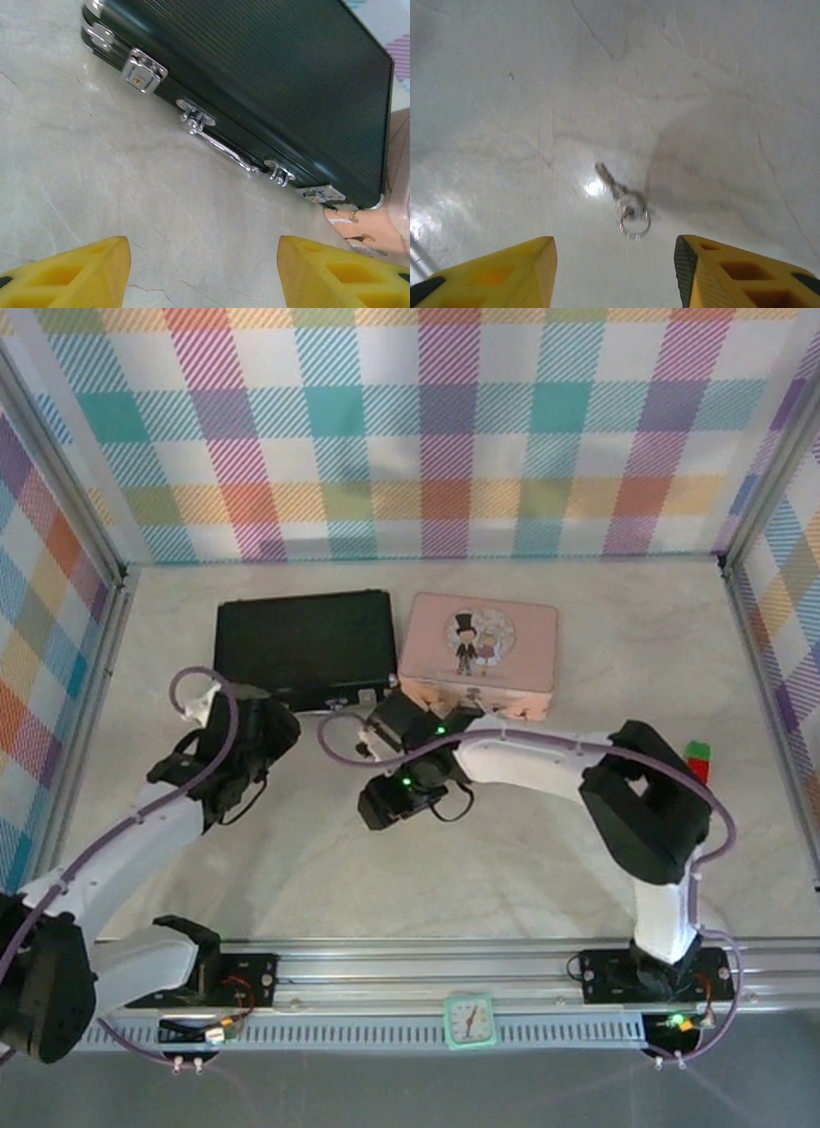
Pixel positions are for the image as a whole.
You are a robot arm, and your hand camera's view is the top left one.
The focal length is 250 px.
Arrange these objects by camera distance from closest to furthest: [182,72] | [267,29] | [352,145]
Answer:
[182,72]
[267,29]
[352,145]

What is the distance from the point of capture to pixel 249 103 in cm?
18.0

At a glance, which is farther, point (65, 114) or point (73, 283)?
point (65, 114)

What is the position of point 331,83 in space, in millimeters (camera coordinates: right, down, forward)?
(121, -66, 231)

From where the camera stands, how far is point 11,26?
17.7 centimetres

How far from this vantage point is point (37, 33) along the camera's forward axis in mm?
184

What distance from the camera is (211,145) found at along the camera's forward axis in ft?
0.780

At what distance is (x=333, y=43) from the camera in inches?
9.59

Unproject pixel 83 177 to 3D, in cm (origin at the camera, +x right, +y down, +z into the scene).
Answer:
(-8.6, 1.6, 18.2)

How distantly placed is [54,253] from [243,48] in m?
0.194

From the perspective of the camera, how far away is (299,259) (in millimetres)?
74

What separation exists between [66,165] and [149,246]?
0.086 metres

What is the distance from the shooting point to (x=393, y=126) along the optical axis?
300mm

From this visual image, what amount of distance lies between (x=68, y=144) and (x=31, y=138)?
23 millimetres

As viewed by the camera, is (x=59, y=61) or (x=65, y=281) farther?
(x=59, y=61)

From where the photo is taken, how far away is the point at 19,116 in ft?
0.557

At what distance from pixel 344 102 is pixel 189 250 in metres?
0.196
